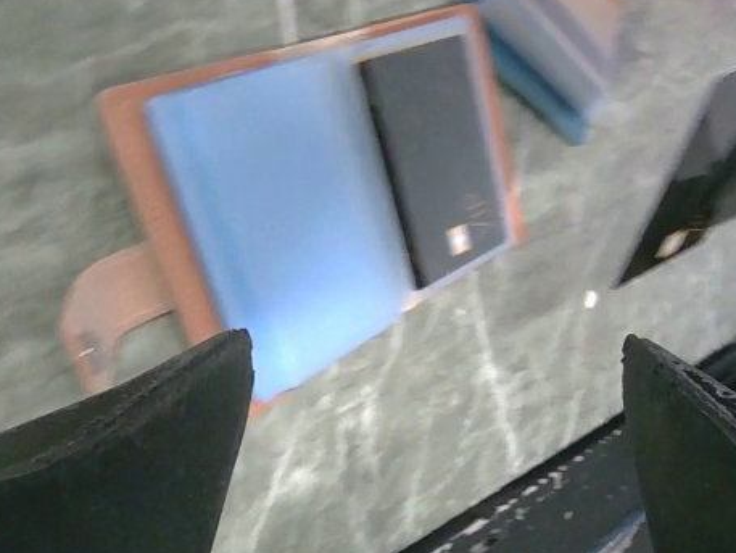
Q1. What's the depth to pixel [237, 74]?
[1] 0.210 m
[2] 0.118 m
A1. 1

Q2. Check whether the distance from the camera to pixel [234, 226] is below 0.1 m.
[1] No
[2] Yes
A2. 1

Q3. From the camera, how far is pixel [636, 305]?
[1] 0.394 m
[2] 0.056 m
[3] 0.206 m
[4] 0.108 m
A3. 1

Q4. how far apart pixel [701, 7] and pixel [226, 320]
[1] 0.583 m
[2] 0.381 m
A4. 2

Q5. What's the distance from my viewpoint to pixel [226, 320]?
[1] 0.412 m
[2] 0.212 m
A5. 2

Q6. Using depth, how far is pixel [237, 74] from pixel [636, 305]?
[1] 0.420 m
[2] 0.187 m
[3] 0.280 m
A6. 3

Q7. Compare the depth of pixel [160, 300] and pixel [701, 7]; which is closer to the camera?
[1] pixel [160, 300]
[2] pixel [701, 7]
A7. 1

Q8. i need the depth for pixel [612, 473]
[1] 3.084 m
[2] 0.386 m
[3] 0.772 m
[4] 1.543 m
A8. 2

